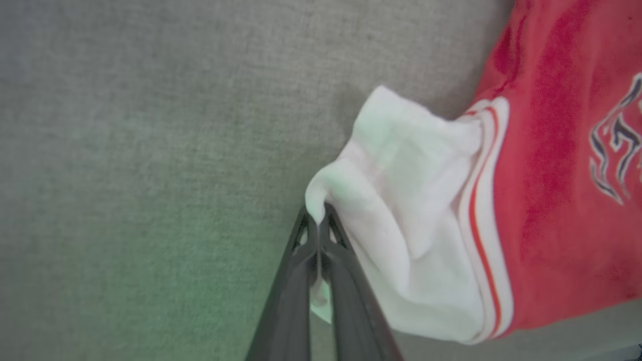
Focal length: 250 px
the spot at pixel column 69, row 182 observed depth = 9cm
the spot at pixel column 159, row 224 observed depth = 10cm
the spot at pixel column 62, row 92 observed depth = 9cm
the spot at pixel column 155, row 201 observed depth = 10cm
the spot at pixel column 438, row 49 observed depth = 11cm
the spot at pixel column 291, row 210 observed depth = 10cm
